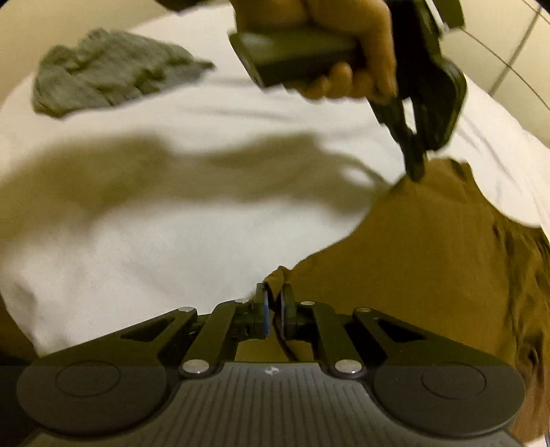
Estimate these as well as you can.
**Question:** Is the surface at 233,99 farther from the camera than the surface at 290,256, or is it the other way around?
**Answer:** the surface at 233,99

**Question:** Which of the surface at 144,271 and the surface at 234,231 is at the front, depth-wise?
**Answer:** the surface at 144,271

**Question:** Tell me how far into the scene the surface at 170,254 sits, measured from the camera. Roughly is fine.
**Answer:** 7 inches

**Question:** How much distance separates the camera from the surface at 388,272? Roughly is fine.
**Answer:** 8 inches

**Question:** If I'm looking through this camera, how far away is the surface at 194,153? Roughly is fine.
**Answer:** 9 inches

